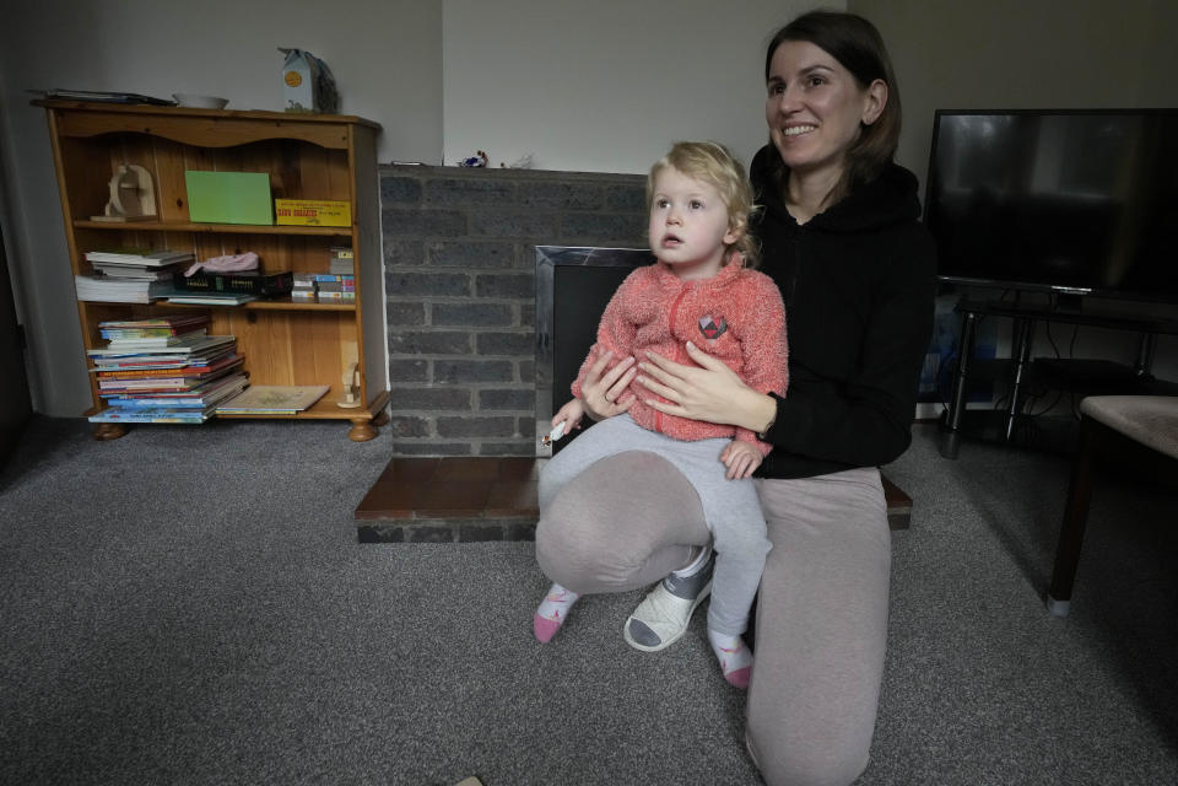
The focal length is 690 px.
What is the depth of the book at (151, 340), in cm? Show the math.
Edge pixels: (106, 347), (207, 336)
Actual size ≈ 34.1 cm
Apparent size = √((207 − 106)² + (347 − 336)²) = 102 px
Distance = focal length × actual size ÷ apparent size = 690 × 34.1 ÷ 102 = 230.7 cm
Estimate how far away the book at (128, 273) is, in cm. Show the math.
Edge pixels: (92, 271), (173, 273)
Actual size ≈ 27.2 cm
Apparent size = √((173 − 92)² + (273 − 271)²) = 81 px
Distance = focal length × actual size ÷ apparent size = 690 × 27.2 ÷ 81 = 231.7 cm
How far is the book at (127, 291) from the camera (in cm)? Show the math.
Edge pixels: (75, 288), (163, 294)
Actual size ≈ 29.2 cm
Apparent size = √((163 − 75)² + (294 − 288)²) = 88 px
Distance = focal length × actual size ÷ apparent size = 690 × 29.2 ÷ 88 = 229.0 cm
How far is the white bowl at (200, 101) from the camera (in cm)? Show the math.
Edge pixels: (172, 99), (228, 103)
Actual size ≈ 17.8 cm
Apparent size = √((228 − 172)² + (103 − 99)²) = 56 px
Distance = focal length × actual size ÷ apparent size = 690 × 17.8 ÷ 56 = 219.3 cm
